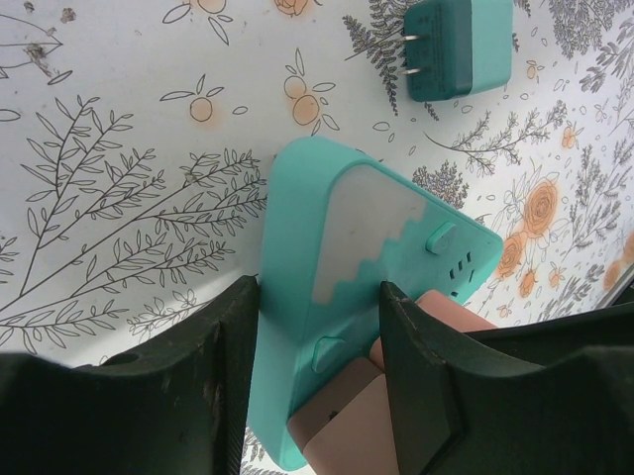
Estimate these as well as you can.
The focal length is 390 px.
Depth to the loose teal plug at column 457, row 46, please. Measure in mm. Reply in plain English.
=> Roughly 159 mm.
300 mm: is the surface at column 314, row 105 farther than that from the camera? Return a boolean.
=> False
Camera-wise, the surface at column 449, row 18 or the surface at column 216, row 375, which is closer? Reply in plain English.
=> The surface at column 216, row 375 is in front.
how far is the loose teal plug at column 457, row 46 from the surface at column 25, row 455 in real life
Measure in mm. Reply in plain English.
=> I get 180 mm.
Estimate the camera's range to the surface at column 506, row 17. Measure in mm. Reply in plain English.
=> 170 mm.
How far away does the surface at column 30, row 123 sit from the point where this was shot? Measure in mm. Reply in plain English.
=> It's 115 mm away.
